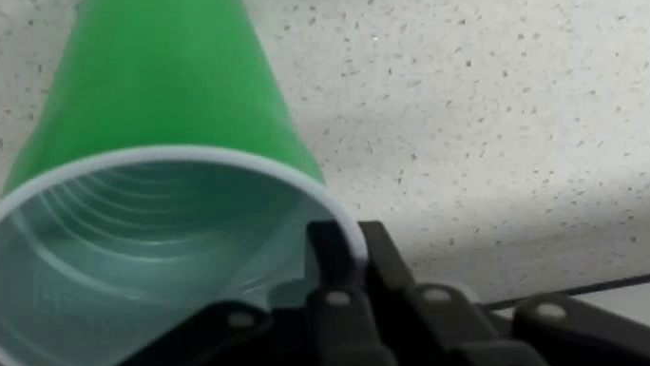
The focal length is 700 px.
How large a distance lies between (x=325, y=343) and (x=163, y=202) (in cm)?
11.0

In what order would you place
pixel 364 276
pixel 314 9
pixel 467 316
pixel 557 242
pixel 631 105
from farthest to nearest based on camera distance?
1. pixel 557 242
2. pixel 631 105
3. pixel 314 9
4. pixel 364 276
5. pixel 467 316

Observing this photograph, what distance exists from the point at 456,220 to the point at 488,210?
0.015 meters

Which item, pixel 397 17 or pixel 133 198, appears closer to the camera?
pixel 133 198

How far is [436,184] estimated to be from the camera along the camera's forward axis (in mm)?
321

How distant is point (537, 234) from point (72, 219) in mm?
243

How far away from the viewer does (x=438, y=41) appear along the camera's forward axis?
0.874ft

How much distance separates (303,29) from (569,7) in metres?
0.095

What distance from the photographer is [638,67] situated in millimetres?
291

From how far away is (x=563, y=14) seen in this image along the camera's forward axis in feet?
0.878

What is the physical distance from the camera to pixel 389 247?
0.511 feet

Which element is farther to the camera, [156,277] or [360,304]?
[156,277]

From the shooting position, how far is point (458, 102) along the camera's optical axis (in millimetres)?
289

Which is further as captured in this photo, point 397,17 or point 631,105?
point 631,105

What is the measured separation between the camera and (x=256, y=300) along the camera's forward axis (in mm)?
198

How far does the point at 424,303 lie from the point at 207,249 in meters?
0.091

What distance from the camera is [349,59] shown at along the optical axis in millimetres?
265

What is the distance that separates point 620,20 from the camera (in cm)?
27.3

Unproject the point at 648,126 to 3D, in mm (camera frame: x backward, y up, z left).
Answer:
(-315, 23, -133)

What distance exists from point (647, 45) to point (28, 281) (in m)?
0.239

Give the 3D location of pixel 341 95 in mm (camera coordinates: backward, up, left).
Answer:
(-277, 34, -6)

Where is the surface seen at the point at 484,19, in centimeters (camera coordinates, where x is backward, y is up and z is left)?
(-26.3, 5.9, -5.6)

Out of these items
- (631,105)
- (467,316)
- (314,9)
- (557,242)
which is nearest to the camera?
(467,316)
